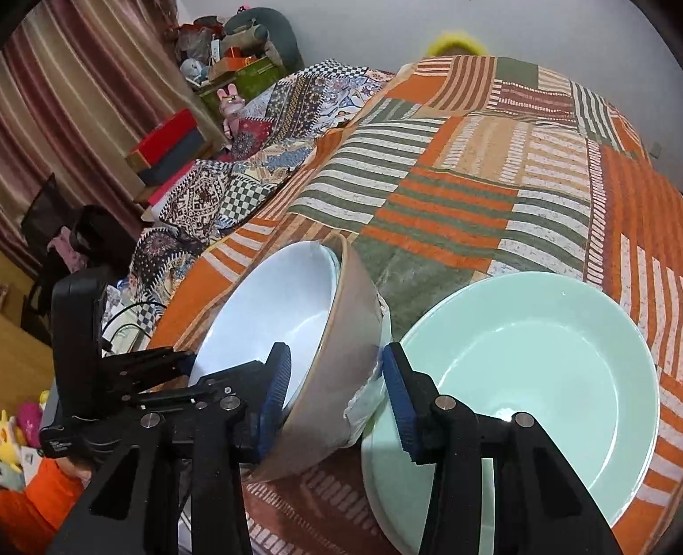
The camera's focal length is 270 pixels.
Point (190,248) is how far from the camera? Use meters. Roughly 0.603 m
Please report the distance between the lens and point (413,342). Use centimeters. Roughly 14.4 cm
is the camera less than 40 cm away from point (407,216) Yes
